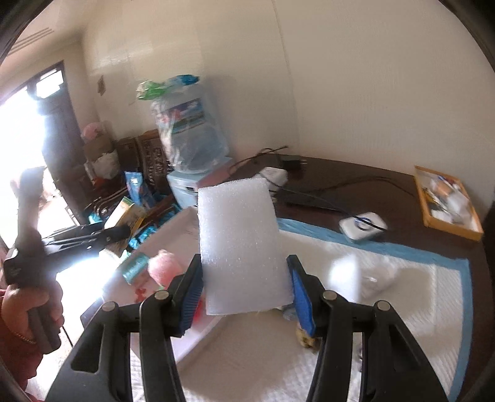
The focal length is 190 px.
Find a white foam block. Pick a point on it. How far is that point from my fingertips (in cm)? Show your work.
Where the fingertips would meet: at (247, 262), depth ≈ 12.9 cm
White foam block: at (241, 244), depth ≈ 11.5 cm
Ahead = object depth - fingertip depth = 11.5 - 12.9 = -1.4 cm
Right of the fingertips ≈ -0.4 cm
Down from the fingertips ≈ -1.5 cm
Distance = √(ahead² + right² + down²) = √((-1.4)² + (-0.4)² + (-1.5)²) = 2.1 cm
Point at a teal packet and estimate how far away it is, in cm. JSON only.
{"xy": [134, 267], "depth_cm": 32.9}
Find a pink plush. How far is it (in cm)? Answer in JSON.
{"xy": [162, 268], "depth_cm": 30.3}
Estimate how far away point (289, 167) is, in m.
0.58
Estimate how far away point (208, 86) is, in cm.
73.6
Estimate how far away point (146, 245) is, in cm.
37.7
